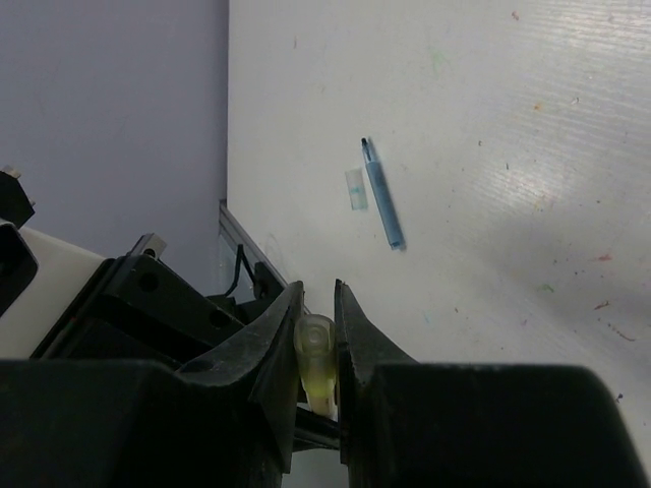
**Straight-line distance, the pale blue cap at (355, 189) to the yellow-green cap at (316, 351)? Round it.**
Close to 30 centimetres.

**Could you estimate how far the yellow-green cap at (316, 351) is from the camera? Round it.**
11 centimetres from the camera.

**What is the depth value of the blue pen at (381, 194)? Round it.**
The blue pen at (381, 194) sits about 36 centimetres away.

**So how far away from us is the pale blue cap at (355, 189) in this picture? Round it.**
Looks like 40 centimetres.

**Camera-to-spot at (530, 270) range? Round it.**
I'd estimate 25 centimetres.

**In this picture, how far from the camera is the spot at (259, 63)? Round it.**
The spot at (259, 63) sits about 54 centimetres away.

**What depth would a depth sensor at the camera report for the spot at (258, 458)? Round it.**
Somewhere near 7 centimetres.

